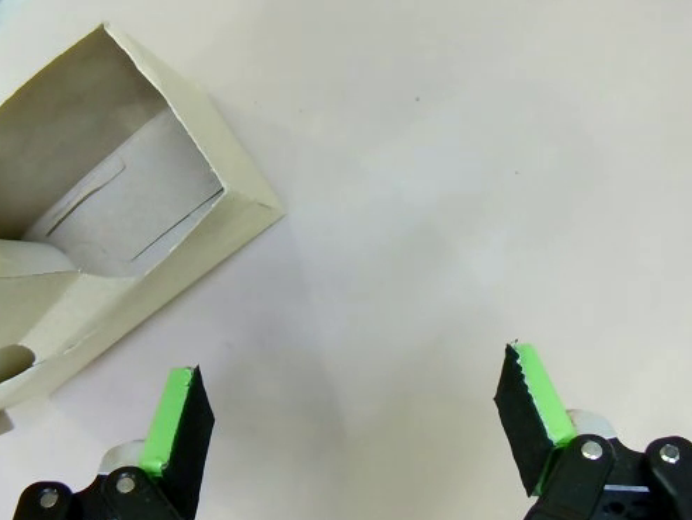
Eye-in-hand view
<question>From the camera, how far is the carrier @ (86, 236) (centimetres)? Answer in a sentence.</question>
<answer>Seen from the camera, the carrier @ (86, 236) lies at a depth of 25.4 centimeters.</answer>
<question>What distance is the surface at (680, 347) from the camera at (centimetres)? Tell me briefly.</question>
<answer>The surface at (680, 347) is at a depth of 22.5 centimeters.</answer>
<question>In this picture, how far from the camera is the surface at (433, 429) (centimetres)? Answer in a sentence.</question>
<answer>The range from the camera to the surface at (433, 429) is 23.6 centimeters.</answer>
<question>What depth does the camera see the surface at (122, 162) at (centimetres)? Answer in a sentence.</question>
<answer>From the look of it, the surface at (122, 162) is 25.3 centimeters from the camera.</answer>
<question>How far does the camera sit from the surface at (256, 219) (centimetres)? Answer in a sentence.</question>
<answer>In camera coordinates, the surface at (256, 219) has a depth of 22.0 centimeters.</answer>
